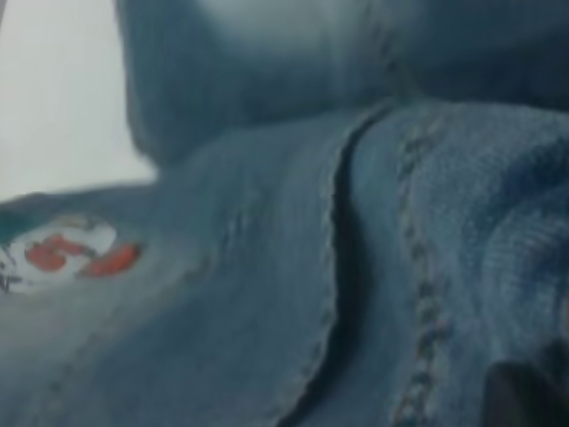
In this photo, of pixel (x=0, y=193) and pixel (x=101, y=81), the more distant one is pixel (x=0, y=193).
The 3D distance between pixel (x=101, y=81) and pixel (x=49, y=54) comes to 3.9 inches.
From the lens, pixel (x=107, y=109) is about 25.6 inches away.
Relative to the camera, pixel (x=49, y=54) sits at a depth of 28.2 inches.
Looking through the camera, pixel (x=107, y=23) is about 23.7 inches away.
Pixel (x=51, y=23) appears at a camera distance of 27.3 inches.
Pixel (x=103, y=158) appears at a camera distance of 27.1 inches.
